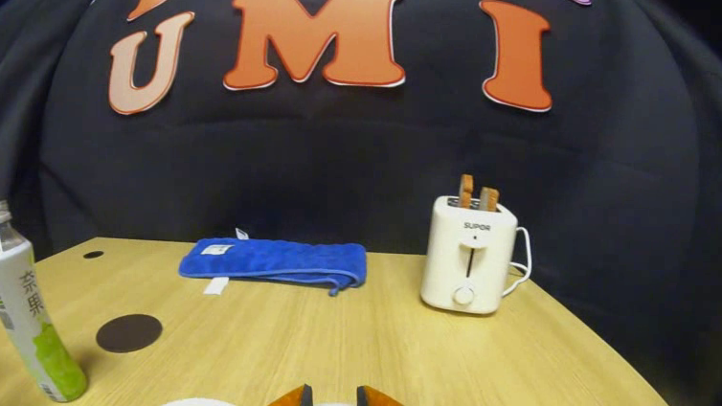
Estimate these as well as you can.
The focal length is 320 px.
- What's the difference between how far pixel 563,198 is and how far pixel 395,376 is from the camera?
- about 338 millimetres
- Of pixel 124,227 and pixel 435,292, which is a longer way from the camera?
- pixel 124,227
- What's the distance from my viewpoint to pixel 278,145?
- about 617 millimetres
- what is distance between pixel 563,198 and pixel 124,227
- about 1122 millimetres
